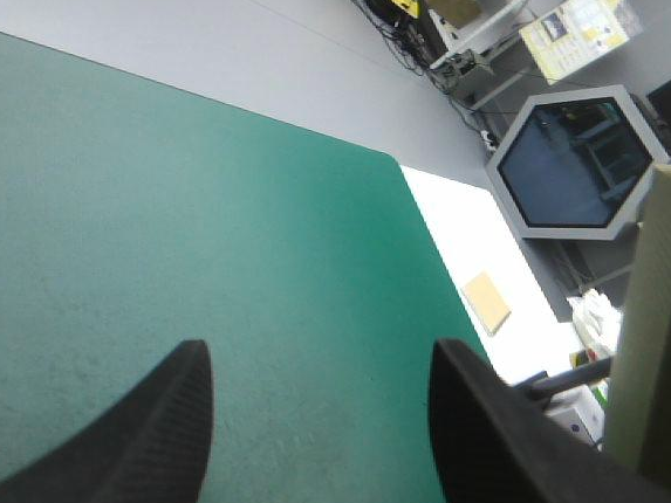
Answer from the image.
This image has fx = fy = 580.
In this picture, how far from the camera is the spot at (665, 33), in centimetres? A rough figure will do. About 409 centimetres.
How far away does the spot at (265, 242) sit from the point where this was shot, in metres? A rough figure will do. About 0.65 metres.
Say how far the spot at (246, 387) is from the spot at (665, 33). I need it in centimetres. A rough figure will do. About 459 centimetres.
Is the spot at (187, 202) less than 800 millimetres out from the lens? Yes.
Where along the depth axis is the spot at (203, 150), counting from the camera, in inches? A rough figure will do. About 26 inches.
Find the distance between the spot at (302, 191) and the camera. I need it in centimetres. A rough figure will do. About 76 centimetres.
